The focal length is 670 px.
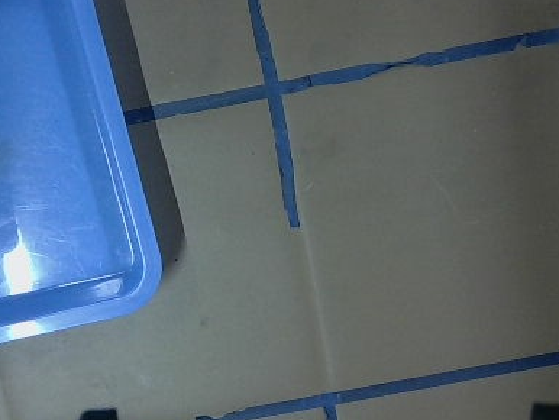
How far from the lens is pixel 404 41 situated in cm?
46.9

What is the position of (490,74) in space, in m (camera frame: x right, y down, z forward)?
(0.149, -0.096, 0.475)

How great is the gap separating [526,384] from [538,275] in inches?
3.37

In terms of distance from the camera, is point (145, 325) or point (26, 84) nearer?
point (26, 84)

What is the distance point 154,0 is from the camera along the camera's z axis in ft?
1.50

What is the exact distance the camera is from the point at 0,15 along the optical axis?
456 mm

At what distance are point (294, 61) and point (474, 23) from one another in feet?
0.42

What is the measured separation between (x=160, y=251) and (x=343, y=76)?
0.602 ft

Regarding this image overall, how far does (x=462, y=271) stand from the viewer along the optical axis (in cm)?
50.2

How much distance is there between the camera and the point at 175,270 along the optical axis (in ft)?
1.62

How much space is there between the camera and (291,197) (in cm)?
48.8

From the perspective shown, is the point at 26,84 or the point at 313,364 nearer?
the point at 26,84

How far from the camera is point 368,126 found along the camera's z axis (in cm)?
48.0

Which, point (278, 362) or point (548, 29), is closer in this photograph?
point (548, 29)

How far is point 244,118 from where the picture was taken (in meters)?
0.48

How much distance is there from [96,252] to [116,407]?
12.2 centimetres

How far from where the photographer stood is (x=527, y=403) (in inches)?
20.61

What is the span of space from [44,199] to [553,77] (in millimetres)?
374

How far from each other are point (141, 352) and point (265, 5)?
0.27 meters

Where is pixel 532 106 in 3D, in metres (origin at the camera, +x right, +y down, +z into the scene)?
(0.180, -0.074, 0.480)

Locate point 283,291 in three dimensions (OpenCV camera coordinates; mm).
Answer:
(3, 60, 501)
